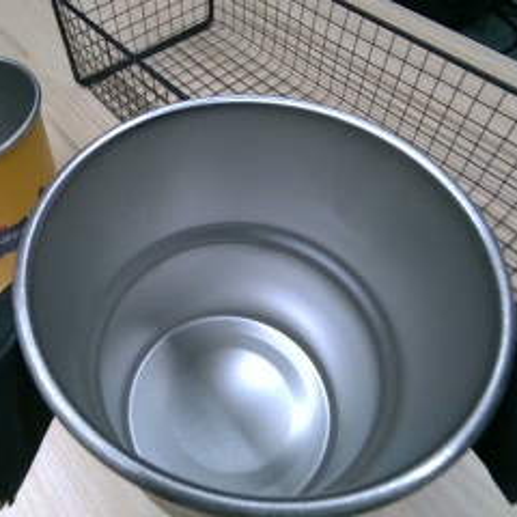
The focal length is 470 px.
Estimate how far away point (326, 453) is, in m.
0.104
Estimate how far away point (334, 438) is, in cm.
10.4
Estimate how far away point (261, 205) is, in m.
0.102
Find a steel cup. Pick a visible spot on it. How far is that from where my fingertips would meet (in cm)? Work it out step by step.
Where the fingertips would meet: at (234, 285), depth ≈ 11.2 cm
Steel cup: at (259, 313), depth ≈ 12.3 cm
Ahead = object depth − fingertip depth = 12.3 − 11.2 = 1.1 cm
Right of the fingertips ≈ 0.7 cm
Down from the fingertips ≈ 0.8 cm
Total distance = √(ahead² + right² + down²) = √(1.1² + 0.7² + 0.8²) = 1.5 cm
